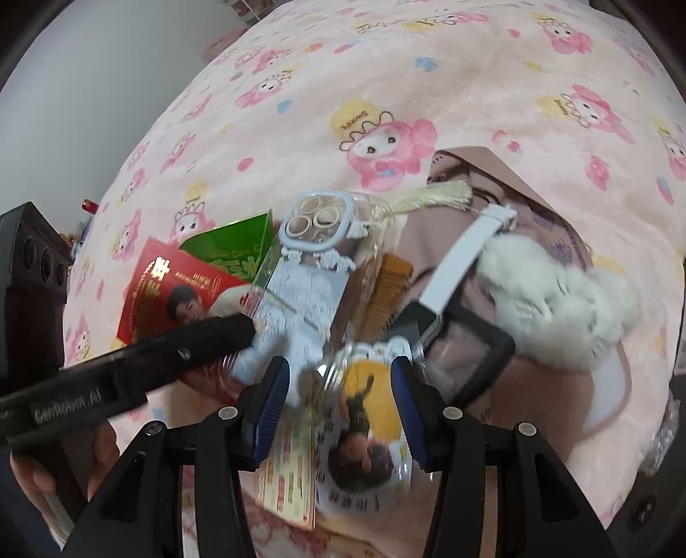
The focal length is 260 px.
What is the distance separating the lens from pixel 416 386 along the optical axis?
91 millimetres

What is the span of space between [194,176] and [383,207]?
0.229 meters

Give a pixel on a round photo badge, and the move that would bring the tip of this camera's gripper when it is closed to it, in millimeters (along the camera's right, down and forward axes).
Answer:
(368, 412), offset (12, 20, -13)

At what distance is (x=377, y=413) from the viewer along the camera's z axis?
0.113 metres

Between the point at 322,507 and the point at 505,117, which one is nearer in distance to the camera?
the point at 322,507

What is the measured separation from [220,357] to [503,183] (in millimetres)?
189

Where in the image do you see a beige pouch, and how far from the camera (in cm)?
(484,189), 13.9 cm

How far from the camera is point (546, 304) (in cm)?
8.7

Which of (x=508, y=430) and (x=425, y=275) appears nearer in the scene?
(x=508, y=430)

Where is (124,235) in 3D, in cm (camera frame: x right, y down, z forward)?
(-32.4, -8.8, 29.3)

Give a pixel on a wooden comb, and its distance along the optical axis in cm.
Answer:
(385, 296), 14.5 cm

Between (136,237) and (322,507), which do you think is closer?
(322,507)

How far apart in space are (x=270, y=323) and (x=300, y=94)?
0.227m

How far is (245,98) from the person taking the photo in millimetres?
267

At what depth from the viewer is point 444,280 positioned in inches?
5.01

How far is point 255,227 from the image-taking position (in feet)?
0.584

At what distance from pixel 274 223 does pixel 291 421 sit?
141 mm

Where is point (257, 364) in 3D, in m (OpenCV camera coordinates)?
(-0.048, 0.041, 0.143)

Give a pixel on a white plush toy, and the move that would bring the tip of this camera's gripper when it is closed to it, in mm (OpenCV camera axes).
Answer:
(561, 304), offset (93, -32, -47)

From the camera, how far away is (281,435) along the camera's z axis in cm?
13.6

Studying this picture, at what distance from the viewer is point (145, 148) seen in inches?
17.06
